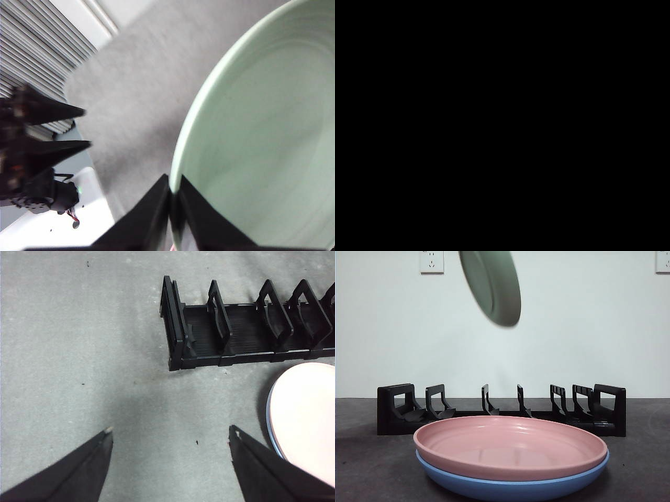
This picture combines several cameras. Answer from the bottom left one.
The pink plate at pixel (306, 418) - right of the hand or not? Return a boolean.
true
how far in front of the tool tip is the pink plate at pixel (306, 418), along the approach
0.206 meters
